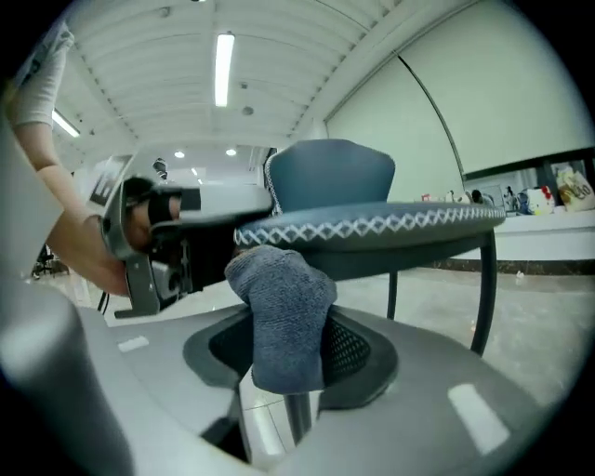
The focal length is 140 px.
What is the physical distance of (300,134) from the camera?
2.867 meters

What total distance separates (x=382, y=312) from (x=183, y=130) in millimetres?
4335

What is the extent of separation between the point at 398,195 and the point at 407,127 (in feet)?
2.696

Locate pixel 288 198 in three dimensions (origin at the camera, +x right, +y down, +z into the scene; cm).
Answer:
(-2.5, -13.0, 46.5)

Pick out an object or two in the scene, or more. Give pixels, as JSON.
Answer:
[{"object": "grey cloth", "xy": [284, 316]}, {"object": "chair leg", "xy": [298, 417]}]

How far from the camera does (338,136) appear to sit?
2.129m

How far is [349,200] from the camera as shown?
17.67 inches

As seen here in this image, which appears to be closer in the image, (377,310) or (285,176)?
(285,176)

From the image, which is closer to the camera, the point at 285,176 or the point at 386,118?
the point at 285,176

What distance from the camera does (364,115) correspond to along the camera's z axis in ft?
5.133

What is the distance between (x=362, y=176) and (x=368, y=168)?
4.1 cm

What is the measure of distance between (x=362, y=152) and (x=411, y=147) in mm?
1394

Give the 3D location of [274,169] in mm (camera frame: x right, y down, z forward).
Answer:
(-72, -228, 447)

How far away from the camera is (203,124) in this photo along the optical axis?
2.200 metres

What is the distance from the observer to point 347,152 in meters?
0.490

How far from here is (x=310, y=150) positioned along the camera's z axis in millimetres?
516

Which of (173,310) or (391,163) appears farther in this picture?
(173,310)

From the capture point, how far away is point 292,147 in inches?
20.89
